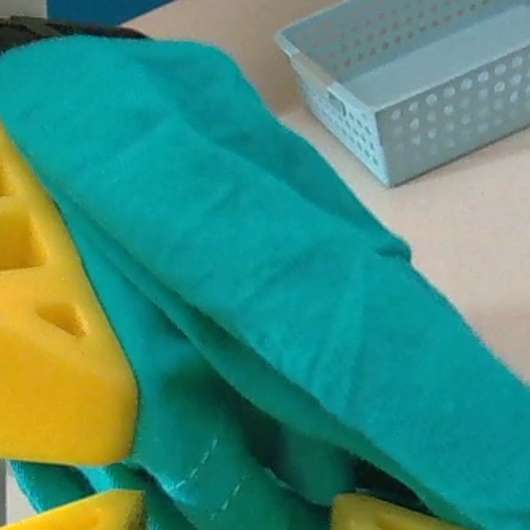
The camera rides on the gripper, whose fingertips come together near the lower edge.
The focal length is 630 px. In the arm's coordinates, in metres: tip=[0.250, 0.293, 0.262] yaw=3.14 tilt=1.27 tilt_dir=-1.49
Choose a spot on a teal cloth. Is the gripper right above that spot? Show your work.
Teal cloth: pixel (296, 356)
Where the gripper would land: (240, 521)
Offset right in the picture ≈ 0.016 m
Offset up in the picture ≈ 0.001 m
Picture right, in the arm's axes = (cos(yaw), sin(yaw)) = (cos(3.14), sin(3.14)) = (-1.000, 0.002)
Picture up, in the arm's axes = (-sin(yaw), cos(yaw)) = (-0.002, -1.000)
Move = offset right · picture right + offset up · picture up = 0.016 · (-1.000, 0.002) + 0.001 · (-0.002, -1.000) = (-0.016, -0.001) m
Goal = tip + move = (0.250, 0.293) + (-0.016, -0.001) = (0.234, 0.292) m
Distance to move = √((-0.016)² + (-0.001)²) = 0.016 m
Lined up (within 0.02 m)? 0.016 < 0.02, so yes
